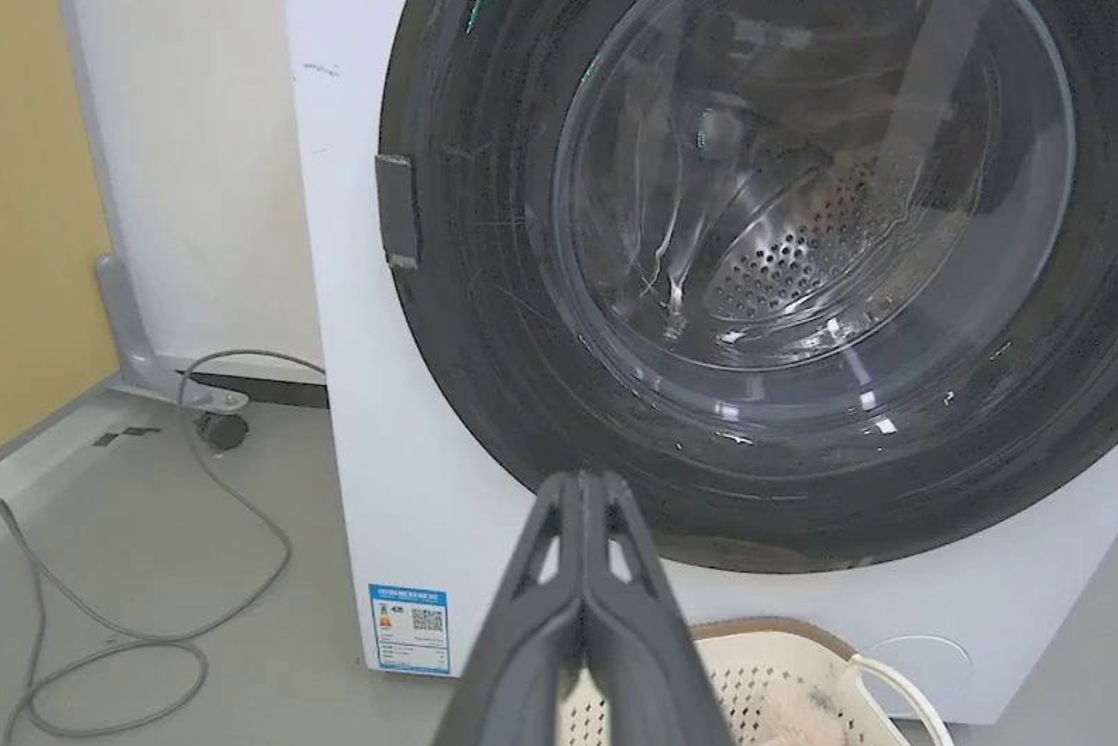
**Question:** I'm curious how wide the blue sticker is. Measure in mm. Roughly is fine.
**Answer:** 67 millimetres

